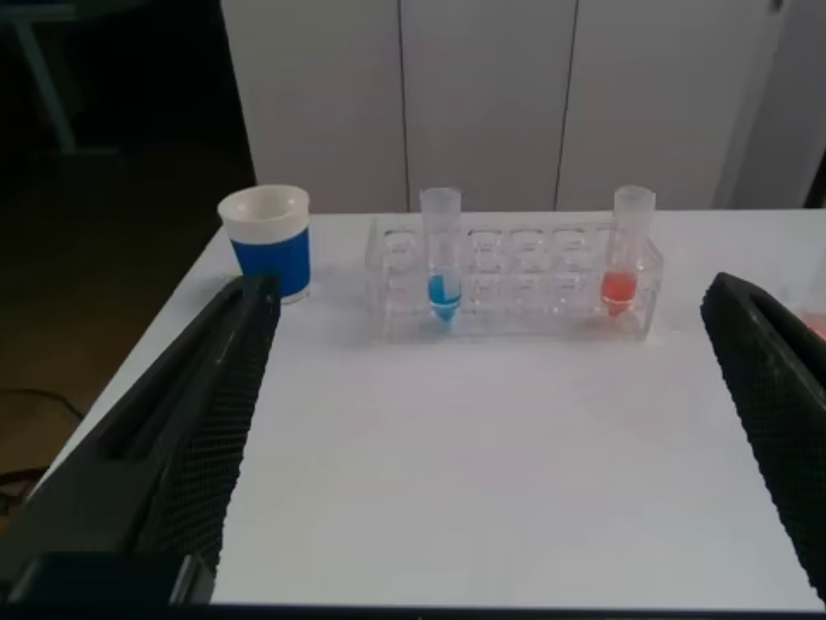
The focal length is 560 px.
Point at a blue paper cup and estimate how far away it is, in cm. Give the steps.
Location: (279, 248)
Edges: (233, 243), (307, 243)
Size in the image = 307 - 233 = 74 px
Physical size: about 6.3 cm
Distance = focal length * physical size / size in the image = 560 * 6.3 / 74 = 47.7 cm
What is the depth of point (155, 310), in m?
1.833
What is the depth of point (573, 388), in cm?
42.9
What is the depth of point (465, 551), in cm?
32.1
